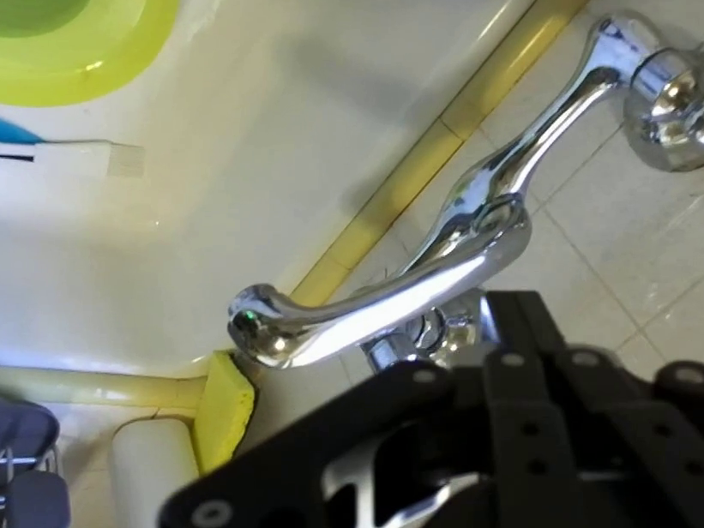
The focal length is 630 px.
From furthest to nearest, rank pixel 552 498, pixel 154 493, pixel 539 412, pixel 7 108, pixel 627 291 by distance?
pixel 154 493
pixel 7 108
pixel 627 291
pixel 539 412
pixel 552 498

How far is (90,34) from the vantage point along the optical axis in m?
0.449

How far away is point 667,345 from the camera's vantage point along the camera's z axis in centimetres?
34.6

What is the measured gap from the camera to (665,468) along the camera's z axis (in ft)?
0.280

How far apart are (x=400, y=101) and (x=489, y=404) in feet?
1.329

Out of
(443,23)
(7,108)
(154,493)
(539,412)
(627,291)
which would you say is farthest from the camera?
(154,493)

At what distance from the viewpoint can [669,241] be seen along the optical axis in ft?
1.166

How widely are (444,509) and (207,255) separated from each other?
561mm

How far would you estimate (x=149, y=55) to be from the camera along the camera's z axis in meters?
0.459

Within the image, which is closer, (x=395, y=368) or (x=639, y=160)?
(x=395, y=368)

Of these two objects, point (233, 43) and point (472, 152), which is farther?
point (233, 43)

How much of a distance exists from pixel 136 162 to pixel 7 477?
0.930 ft

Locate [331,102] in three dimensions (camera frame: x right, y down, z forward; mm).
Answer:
(-16, -135, 527)

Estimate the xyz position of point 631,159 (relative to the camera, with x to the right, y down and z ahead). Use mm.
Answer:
(173, -65, 380)

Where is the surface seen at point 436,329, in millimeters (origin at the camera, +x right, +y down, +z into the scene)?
(56, 43, 408)

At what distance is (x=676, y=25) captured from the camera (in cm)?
37.8

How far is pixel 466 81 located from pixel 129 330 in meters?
0.374

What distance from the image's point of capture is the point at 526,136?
323 millimetres

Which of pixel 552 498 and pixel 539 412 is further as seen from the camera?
pixel 539 412

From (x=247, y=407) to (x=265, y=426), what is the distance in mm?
38

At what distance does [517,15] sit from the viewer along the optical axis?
0.439 m

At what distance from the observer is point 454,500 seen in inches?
3.59

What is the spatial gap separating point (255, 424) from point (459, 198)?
1.170ft
